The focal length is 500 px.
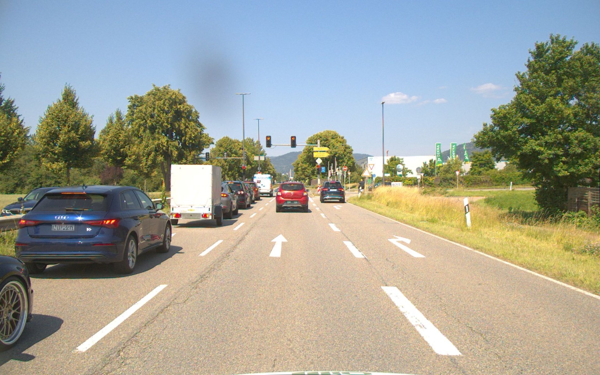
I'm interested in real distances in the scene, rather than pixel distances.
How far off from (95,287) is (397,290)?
174 inches

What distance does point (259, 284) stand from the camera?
25.3ft

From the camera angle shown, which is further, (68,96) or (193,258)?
(68,96)

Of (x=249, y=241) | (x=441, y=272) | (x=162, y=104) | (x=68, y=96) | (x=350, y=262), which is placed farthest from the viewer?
(x=162, y=104)

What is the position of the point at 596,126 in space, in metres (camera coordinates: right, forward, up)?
(14.79, 25.61, 2.83)

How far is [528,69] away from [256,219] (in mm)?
16496

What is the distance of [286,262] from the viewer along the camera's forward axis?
32.2 feet

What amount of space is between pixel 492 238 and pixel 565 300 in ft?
22.3

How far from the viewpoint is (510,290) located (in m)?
7.28

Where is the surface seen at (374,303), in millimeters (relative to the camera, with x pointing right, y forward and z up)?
(890, 6414, -1448)

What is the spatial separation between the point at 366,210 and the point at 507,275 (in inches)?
792

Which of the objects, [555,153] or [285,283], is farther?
[555,153]

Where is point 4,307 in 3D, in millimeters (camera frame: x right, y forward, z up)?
(-2672, 4489, -1040)

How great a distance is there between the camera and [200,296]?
22.6 ft

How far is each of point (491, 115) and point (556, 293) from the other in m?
20.9

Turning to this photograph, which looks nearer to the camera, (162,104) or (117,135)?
(117,135)

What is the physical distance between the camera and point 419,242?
13.3 metres

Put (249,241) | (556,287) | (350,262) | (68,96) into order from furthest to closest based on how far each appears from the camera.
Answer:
(68,96) > (249,241) > (350,262) > (556,287)

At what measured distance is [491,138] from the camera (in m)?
26.8

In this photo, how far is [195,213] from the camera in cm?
1713

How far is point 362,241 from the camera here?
13546 mm

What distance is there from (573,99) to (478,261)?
72.1 ft

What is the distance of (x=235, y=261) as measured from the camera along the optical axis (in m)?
9.94
